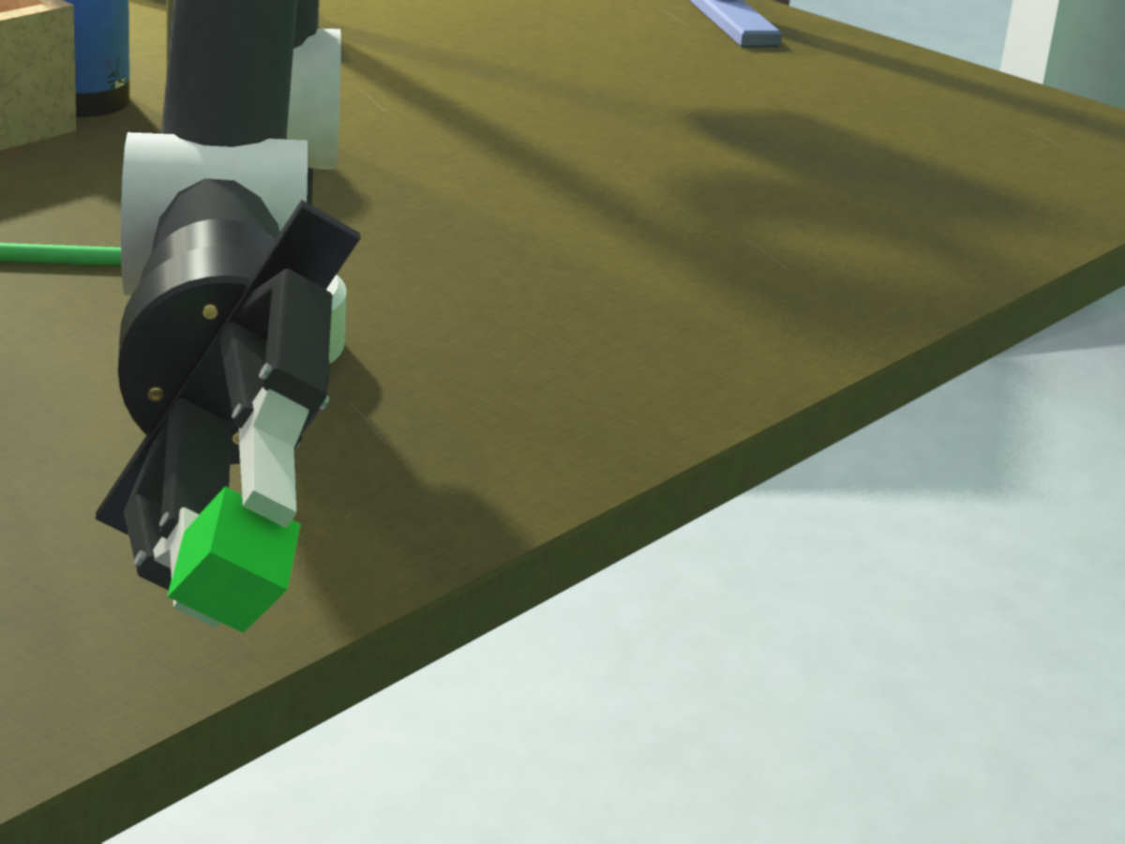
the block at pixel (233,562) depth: 57.8 cm.
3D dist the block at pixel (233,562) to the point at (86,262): 53.9 cm.
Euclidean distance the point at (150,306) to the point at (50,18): 57.6 cm.
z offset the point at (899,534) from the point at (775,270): 147.5 cm.
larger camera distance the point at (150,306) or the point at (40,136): The point at (40,136).
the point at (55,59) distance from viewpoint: 122.2 cm.
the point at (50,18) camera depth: 120.8 cm.
